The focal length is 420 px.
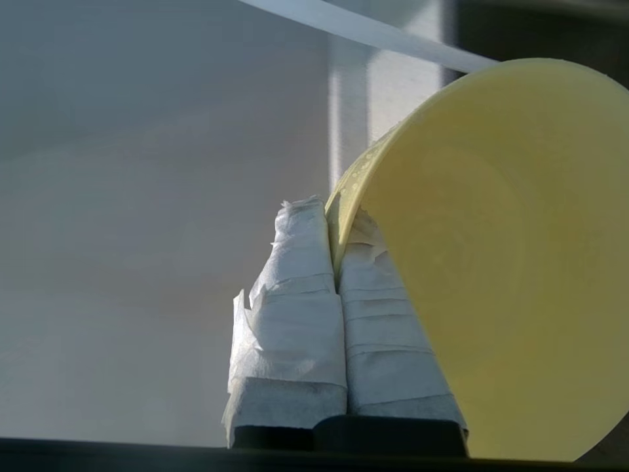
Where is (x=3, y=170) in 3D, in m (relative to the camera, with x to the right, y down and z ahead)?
(-0.324, -0.068, 0.416)

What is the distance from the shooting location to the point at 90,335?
44.6 centimetres

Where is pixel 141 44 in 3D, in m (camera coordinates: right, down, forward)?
(-0.194, -0.214, 0.459)

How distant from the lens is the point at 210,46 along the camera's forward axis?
0.483 m

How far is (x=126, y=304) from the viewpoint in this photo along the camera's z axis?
45.9 cm

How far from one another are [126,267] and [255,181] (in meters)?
0.178

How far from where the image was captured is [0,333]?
0.417 m

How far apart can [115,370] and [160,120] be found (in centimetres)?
28.4

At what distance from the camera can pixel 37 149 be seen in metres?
0.426

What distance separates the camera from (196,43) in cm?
47.8

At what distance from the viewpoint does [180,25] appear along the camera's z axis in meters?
0.473

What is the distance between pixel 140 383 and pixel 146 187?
0.221 meters

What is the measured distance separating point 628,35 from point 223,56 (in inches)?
16.86

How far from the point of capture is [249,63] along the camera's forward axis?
499mm

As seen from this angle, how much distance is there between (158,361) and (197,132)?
266 mm

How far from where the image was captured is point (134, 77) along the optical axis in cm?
45.7

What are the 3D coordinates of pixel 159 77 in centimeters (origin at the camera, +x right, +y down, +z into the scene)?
(-17.6, -17.9, 46.6)

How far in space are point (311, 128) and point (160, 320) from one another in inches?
11.50
